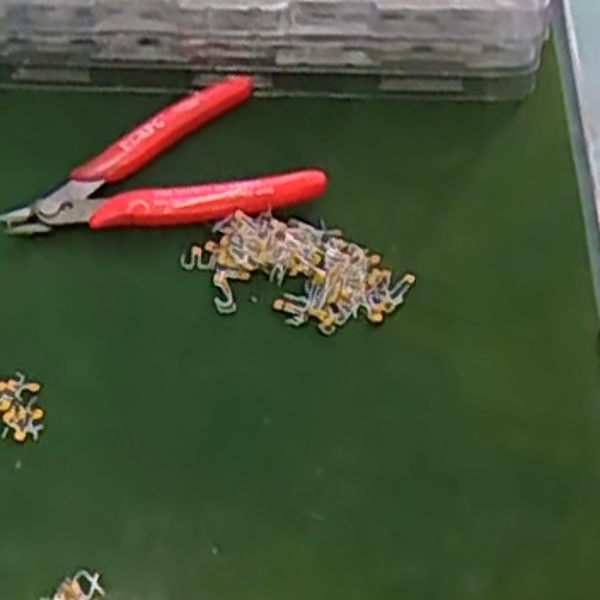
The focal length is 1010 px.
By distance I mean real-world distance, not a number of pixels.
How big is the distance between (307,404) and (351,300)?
48 mm

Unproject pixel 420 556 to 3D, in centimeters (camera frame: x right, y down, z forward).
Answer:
(3.6, 7.7, 31.0)

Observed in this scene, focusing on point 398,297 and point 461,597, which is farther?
point 398,297

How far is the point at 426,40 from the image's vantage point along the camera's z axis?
0.436m

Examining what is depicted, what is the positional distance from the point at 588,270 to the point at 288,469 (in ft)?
0.461

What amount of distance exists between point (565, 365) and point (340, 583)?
0.111 meters

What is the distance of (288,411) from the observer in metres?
0.342

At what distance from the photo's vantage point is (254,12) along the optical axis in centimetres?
43.3

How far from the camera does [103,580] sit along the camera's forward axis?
0.300m

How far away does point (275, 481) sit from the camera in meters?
0.326

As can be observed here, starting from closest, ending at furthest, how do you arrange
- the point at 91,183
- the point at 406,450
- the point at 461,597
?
the point at 461,597, the point at 406,450, the point at 91,183

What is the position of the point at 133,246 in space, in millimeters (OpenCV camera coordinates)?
(-65, -21, 390)

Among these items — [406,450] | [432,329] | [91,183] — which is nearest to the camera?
[406,450]

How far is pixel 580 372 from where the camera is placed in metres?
0.351

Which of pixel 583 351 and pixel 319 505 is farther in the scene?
pixel 583 351

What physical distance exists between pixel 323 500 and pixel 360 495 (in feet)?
0.039

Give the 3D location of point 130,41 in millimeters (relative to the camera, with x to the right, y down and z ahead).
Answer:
(-75, -115, 444)

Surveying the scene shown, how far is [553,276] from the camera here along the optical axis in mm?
386

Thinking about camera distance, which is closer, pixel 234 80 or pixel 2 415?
pixel 2 415

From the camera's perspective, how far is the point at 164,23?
1.440 feet

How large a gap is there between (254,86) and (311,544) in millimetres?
219

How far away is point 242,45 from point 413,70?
0.075 m

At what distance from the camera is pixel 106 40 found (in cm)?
44.2
